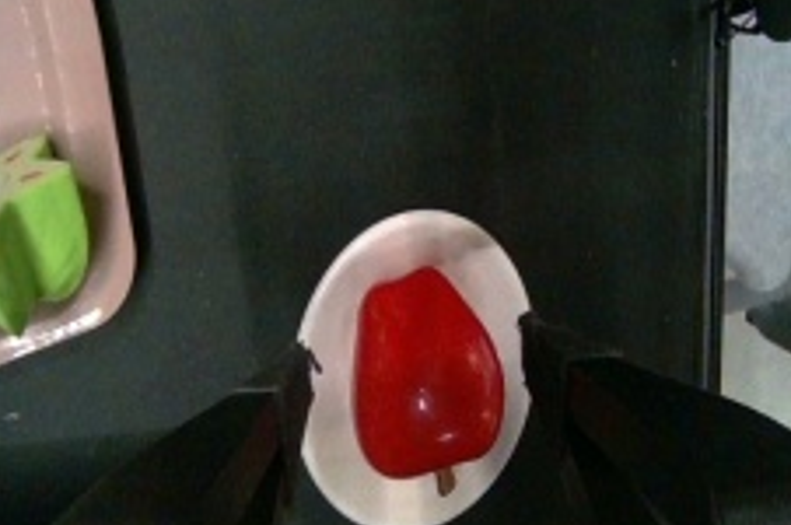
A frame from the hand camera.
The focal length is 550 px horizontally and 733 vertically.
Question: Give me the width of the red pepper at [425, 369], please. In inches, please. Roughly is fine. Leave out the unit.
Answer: 2

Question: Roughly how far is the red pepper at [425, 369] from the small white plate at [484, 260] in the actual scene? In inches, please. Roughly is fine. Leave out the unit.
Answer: 2

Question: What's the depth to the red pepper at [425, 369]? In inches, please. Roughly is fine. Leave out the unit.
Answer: 7

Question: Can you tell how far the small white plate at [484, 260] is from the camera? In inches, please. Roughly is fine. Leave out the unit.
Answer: 8

